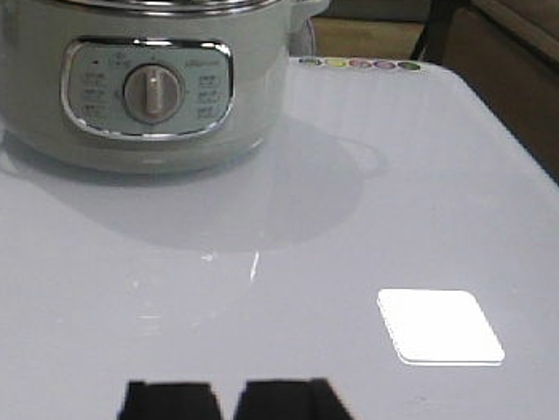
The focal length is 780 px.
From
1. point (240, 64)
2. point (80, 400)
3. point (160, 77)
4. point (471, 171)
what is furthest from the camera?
point (471, 171)

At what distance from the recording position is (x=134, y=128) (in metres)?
0.55

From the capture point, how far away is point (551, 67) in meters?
1.42

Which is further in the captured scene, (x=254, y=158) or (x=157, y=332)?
(x=254, y=158)

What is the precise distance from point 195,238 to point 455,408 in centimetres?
20.8

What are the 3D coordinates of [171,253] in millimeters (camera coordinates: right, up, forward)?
(-73, -29, 525)

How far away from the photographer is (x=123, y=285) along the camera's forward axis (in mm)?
488

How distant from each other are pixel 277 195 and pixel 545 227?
20.7 centimetres

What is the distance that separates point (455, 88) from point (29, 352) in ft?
1.89

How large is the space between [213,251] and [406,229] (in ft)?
0.51

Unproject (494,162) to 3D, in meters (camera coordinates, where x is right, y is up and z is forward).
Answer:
(0.188, 0.042, 0.714)

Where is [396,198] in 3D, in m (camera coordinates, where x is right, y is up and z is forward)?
(0.093, 0.009, 0.635)

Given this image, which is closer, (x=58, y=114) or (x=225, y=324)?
(x=225, y=324)

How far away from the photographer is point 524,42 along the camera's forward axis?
1503 millimetres

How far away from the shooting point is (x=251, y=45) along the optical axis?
575 mm

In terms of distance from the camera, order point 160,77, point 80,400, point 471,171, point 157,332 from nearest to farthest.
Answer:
point 80,400
point 157,332
point 160,77
point 471,171

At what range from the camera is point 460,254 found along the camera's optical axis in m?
0.58

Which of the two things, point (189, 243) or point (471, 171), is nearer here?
point (189, 243)

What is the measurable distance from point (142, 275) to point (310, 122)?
294 mm

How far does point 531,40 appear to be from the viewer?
58.05 inches

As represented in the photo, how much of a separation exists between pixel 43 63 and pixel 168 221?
0.14 metres

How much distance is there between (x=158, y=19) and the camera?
526mm

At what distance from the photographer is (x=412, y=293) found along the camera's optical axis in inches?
20.69
